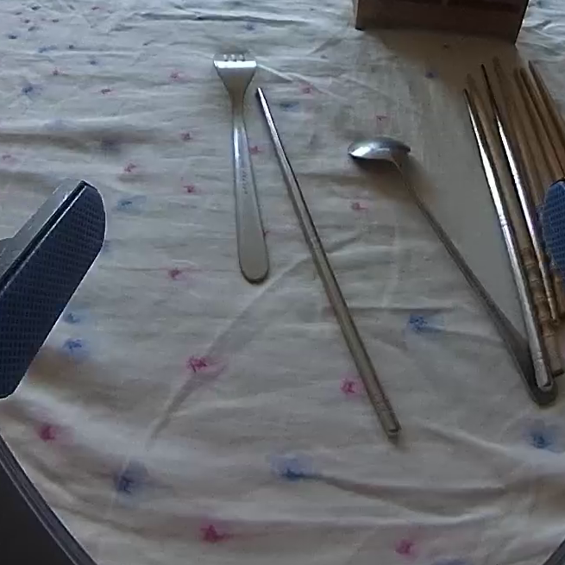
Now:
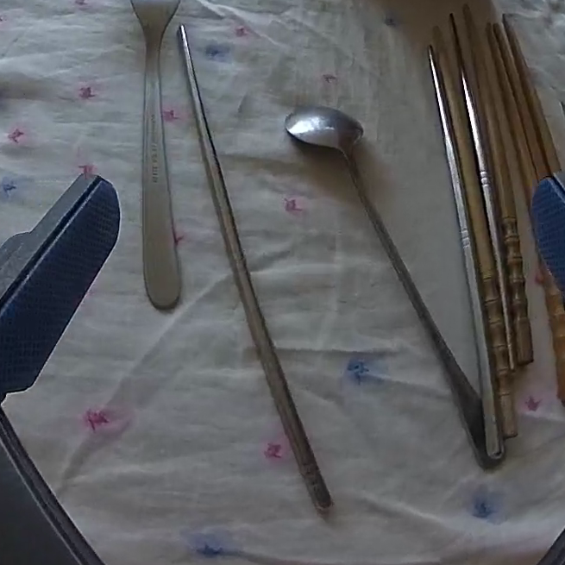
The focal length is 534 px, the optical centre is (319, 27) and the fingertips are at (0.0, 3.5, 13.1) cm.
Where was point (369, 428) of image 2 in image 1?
[431, 369]
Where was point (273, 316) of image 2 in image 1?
[345, 284]
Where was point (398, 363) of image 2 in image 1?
[453, 317]
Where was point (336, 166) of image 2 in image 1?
[392, 177]
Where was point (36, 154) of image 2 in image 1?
[148, 180]
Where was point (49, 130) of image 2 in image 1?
[157, 163]
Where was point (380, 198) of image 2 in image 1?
[430, 198]
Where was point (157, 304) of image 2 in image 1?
[249, 278]
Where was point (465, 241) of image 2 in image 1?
[504, 227]
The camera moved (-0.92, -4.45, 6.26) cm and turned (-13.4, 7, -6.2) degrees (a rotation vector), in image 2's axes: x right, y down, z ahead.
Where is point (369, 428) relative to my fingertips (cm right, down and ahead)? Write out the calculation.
Same point in image 1: (431, 369)
Lens distortion: too large to triangulate
Estimated depth ≈ 14.5 cm
Right of the camera ≈ 1.7 cm
Down from the camera ≈ 13.8 cm
From the fingertips = (right, down, depth) - fingertips = (1.7, 13.8, 14.5) - (0.0, 3.5, 13.1) = (1.7, 10.3, 1.4) cm
Between the fingers? no
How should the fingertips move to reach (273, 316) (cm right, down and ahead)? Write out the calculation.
Same point in image 1: (345, 284)
Lens distortion: significant, but it mostly cancels in the depth
Corrected for the turn = (345, 284) rotated by (13.4, -7, 6.2) degrees = (261, 142)
Disparity in y = 142 - 316 = -174 px
Pixels from centre = 142 - 27 = 115 px
Depth = (focal length * move down - pixels from centre * move ahead) / disparity = (534 * (-4.45) - 115 * 6.26) / (-174) = (-2376.3 - 719.9) / (-174) = -3096.2 / (-174) = 17.8 cm
Right of the camera ≈ -1.8 cm
Down from the camera ≈ 10.8 cm
From the fingertips = (right, down, depth) - fingertips = (-1.8, 10.8, 17.8) - (0.0, 3.5, 13.1) = (-1.8, 7.3, 4.7) cm
Between the fingers? no
